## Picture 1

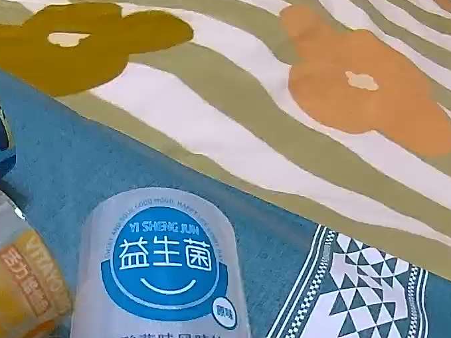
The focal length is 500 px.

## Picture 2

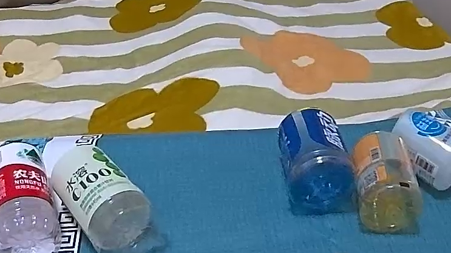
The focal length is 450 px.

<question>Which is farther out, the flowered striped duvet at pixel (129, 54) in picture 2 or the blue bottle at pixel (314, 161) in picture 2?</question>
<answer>The flowered striped duvet</answer>
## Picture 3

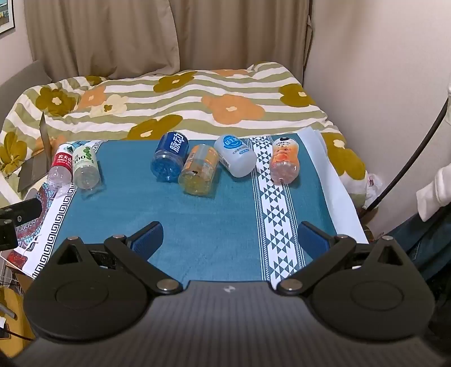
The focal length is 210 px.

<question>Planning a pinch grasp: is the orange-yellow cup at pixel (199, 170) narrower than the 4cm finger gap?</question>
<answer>No</answer>
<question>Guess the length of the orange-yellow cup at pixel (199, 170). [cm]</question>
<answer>About 9.5cm</answer>
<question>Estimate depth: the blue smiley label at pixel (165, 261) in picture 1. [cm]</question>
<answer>About 14.4cm</answer>
